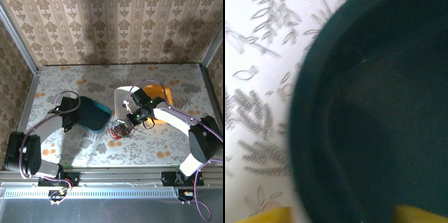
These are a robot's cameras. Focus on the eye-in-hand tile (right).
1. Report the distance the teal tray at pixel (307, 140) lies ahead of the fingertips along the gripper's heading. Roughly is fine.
Roughly 4 cm
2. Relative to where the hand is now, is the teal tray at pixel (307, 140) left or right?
Left
